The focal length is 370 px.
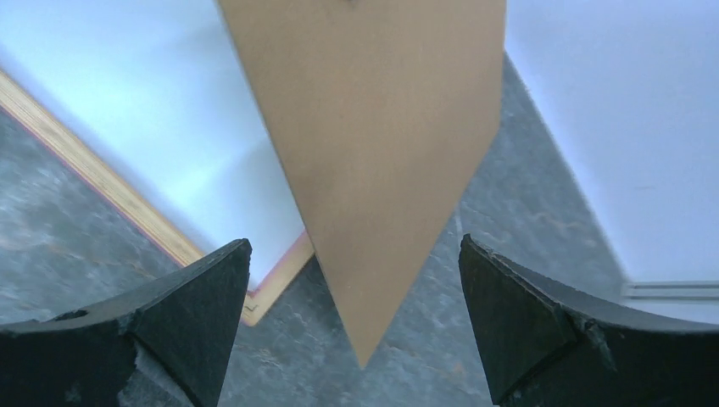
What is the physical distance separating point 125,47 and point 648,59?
2.116 ft

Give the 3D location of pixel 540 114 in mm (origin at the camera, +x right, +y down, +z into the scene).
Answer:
(313, -154, 625)

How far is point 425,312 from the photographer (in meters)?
0.393

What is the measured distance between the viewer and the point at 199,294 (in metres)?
0.100

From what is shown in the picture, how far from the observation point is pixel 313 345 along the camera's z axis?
31.5 centimetres

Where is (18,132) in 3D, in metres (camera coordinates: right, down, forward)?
(-0.218, -0.046, 0.233)

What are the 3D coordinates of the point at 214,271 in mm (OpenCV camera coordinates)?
(-43, 20, 111)

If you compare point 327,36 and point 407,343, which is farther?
point 407,343

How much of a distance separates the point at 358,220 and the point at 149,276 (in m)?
0.153

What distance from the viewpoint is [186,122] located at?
293 millimetres

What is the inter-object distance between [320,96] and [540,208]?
0.489 m

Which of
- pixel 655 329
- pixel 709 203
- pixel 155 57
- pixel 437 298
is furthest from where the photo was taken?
pixel 709 203

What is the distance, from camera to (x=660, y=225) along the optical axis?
0.631 meters

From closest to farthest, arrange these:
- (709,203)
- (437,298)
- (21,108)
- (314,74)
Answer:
1. (314,74)
2. (21,108)
3. (437,298)
4. (709,203)

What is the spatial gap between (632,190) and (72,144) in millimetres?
767

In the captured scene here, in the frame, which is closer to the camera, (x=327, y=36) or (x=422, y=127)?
(x=327, y=36)

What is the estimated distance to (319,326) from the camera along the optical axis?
32.2 cm

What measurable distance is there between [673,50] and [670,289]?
0.426 meters

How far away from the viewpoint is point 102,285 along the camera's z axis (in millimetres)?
242

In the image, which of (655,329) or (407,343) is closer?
(655,329)

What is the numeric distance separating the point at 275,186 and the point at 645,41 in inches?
21.79

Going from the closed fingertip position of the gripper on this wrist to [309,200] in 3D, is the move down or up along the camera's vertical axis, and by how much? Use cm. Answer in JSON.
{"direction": "up", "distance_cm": 1.9}

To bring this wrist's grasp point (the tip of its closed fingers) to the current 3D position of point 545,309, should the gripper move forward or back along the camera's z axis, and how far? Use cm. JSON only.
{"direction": "back", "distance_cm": 6.9}

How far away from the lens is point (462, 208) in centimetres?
46.0

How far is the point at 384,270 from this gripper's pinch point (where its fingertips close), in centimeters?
15.7

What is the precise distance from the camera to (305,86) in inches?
6.89

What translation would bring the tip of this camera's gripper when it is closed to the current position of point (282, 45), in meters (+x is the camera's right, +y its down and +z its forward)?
(-0.031, -0.086, 0.009)
